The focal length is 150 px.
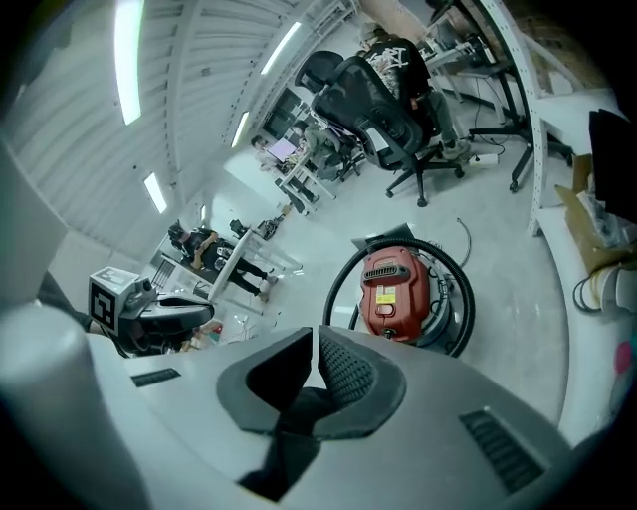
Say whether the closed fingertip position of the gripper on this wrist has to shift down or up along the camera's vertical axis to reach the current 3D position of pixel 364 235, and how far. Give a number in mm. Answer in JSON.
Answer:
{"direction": "up", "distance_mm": 211}

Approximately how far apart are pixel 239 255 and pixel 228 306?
0.558 metres

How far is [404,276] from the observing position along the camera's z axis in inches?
15.19

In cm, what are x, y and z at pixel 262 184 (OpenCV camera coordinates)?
(-163.0, -211.2, 430.5)

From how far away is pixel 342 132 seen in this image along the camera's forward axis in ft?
5.870

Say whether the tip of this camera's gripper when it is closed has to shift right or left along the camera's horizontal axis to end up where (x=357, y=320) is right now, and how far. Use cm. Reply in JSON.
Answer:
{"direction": "right", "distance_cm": 28.6}

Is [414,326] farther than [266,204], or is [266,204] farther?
[266,204]

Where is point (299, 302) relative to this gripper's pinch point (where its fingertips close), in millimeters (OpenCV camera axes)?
(-159, 462, 1420)

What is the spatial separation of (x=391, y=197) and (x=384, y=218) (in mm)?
270

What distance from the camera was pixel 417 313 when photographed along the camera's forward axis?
35.2 centimetres

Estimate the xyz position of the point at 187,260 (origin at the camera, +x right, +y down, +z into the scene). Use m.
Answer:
(-1.684, 0.100, 1.649)

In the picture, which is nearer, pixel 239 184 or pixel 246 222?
pixel 239 184

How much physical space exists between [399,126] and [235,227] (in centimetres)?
616.3

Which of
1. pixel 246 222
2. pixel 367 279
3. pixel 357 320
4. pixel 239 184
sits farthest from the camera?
pixel 246 222

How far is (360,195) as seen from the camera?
1.776 metres

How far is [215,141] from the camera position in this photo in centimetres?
306.4

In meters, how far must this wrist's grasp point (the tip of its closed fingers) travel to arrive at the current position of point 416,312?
0.393

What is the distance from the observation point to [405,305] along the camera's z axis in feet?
1.189

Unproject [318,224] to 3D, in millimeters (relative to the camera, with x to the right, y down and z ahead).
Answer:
(61, -427, 2246)

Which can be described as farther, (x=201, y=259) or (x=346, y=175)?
(x=346, y=175)

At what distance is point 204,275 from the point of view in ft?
17.428

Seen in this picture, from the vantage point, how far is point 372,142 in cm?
83.7

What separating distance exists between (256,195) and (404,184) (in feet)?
13.975

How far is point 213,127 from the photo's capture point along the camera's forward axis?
250.4 cm

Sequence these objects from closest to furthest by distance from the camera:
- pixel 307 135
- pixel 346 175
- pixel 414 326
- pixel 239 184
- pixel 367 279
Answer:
pixel 414 326, pixel 367 279, pixel 307 135, pixel 346 175, pixel 239 184

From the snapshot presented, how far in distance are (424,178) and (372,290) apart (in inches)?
49.55

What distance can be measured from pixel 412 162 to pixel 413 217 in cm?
39.4
